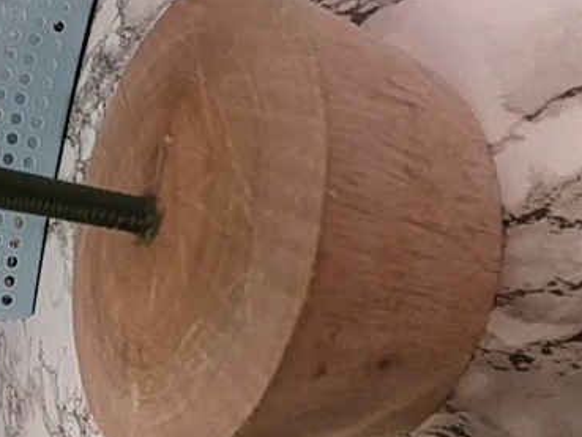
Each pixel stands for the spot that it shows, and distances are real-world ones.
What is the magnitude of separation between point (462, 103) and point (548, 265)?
3.9 centimetres

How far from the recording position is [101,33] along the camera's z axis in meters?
0.348

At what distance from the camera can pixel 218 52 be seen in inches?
3.95

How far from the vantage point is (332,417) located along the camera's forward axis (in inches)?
3.39

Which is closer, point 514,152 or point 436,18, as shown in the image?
point 514,152

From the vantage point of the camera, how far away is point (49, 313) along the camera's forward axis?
337mm

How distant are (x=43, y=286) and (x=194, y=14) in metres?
0.309

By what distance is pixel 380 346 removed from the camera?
0.084 m

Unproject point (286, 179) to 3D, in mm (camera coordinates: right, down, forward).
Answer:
(-1, -6, 78)

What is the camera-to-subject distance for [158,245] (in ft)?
0.351

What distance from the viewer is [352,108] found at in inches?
3.13

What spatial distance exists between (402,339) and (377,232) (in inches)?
0.78

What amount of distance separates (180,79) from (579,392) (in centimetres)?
9.8

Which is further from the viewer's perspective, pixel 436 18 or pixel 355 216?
pixel 436 18

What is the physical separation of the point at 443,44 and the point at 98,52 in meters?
0.288

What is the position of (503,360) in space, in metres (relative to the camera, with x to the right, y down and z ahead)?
(0.041, 0.026, 0.097)

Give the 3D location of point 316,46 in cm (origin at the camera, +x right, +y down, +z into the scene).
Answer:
(0.4, -2.6, 8.0)

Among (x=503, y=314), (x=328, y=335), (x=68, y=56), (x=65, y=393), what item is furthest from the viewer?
(x=68, y=56)

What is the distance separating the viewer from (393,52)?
0.344 ft

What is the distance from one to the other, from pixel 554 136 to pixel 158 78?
0.283 feet

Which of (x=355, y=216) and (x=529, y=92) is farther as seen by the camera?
(x=529, y=92)

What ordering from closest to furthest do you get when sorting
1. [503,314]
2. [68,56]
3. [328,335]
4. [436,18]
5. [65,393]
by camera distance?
[328,335] → [503,314] → [436,18] → [65,393] → [68,56]

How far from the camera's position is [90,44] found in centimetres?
36.5
